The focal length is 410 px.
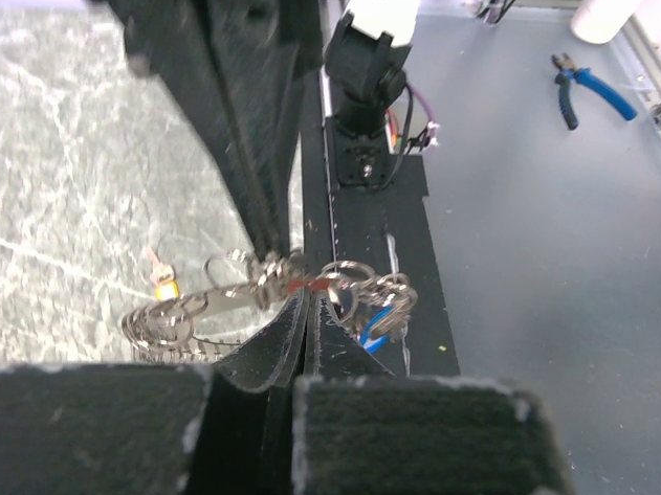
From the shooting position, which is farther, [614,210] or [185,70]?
[614,210]

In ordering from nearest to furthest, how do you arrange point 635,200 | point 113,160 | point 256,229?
1. point 256,229
2. point 113,160
3. point 635,200

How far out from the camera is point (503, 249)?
1.607 ft

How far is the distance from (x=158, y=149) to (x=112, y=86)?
13.4 centimetres

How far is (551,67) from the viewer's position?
0.654 m

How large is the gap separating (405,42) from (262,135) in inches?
14.23

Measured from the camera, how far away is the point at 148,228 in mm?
465

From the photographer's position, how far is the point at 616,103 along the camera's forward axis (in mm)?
614

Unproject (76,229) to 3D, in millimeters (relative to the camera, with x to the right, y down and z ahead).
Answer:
(-285, -20, 456)

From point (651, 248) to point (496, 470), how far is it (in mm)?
619

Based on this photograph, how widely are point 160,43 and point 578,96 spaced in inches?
27.36

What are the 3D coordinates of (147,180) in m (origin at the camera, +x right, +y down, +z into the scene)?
(-0.222, -0.081, 0.494)

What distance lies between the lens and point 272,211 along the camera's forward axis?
139 mm

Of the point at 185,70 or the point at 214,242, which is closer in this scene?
the point at 185,70

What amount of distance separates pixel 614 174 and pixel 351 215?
377 mm

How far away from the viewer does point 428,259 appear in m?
0.474

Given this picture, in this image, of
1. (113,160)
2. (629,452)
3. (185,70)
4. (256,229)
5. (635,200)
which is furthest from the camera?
(635,200)

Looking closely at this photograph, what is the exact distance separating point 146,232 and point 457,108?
452mm

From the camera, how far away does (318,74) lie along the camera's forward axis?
605 mm

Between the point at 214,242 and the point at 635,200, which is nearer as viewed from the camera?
the point at 214,242

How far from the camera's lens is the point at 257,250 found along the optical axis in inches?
5.72

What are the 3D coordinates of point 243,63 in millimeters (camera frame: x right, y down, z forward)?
(-24, -51, 114)

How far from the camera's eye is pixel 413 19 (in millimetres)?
409
